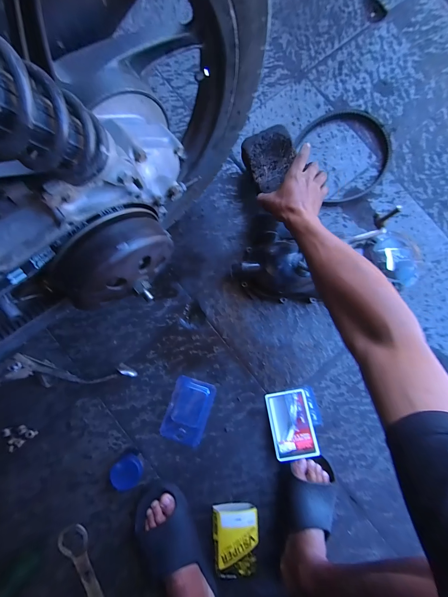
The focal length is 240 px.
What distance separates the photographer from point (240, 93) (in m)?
0.362

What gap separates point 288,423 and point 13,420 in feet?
1.954

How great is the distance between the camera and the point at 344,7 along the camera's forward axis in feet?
2.142

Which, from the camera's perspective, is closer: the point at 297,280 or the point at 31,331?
the point at 31,331

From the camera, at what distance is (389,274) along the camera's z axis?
512mm

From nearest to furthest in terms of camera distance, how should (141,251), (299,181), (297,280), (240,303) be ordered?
(141,251) → (299,181) → (297,280) → (240,303)

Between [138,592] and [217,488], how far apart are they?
0.246m

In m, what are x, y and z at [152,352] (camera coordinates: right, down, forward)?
(-0.161, 0.123, 0.554)

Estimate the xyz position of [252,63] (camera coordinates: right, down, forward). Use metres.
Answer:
(0.038, -0.315, 0.328)

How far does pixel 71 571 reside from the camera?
0.501 metres

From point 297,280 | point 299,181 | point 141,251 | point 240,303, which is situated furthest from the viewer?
point 240,303

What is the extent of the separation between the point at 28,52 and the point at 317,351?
2.030ft

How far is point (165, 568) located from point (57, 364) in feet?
1.505

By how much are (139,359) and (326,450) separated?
46.7 centimetres

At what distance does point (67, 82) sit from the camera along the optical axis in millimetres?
231

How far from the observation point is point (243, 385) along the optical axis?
55.5 centimetres

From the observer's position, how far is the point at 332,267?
0.344m

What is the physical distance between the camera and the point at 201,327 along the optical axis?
1.855 ft

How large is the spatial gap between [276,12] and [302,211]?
2.137 ft

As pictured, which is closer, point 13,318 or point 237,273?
point 13,318

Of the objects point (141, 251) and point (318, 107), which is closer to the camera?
point (141, 251)

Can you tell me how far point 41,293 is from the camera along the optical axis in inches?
12.58

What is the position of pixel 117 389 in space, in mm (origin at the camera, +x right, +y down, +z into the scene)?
(-237, 203, 545)
